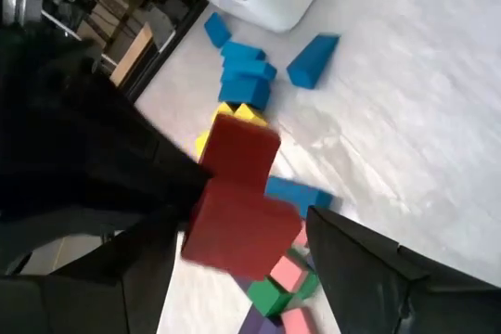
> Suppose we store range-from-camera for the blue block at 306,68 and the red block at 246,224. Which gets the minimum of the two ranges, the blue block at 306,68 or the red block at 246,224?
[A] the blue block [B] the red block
[B]
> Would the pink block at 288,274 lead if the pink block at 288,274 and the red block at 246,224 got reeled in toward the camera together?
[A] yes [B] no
[B]
